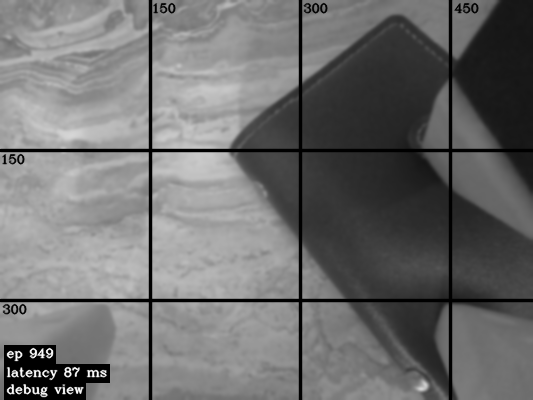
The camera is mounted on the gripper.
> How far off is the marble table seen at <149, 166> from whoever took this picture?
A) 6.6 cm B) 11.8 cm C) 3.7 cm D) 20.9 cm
B)
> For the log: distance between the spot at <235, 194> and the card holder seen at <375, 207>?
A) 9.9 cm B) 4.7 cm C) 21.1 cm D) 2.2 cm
B)
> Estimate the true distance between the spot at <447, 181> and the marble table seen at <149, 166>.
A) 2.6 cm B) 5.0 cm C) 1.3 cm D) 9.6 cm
D)
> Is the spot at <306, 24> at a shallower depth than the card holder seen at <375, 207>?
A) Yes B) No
B)
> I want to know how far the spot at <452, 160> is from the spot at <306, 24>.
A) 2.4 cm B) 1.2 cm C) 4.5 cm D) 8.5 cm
D)
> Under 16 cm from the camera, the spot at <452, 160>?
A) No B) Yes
B)
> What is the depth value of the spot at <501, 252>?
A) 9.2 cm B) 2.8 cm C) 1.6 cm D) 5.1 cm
A)
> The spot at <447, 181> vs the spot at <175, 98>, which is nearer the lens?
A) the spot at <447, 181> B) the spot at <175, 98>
A)
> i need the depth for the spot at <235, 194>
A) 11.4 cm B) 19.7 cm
A)
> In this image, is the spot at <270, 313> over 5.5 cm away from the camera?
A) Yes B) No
A)
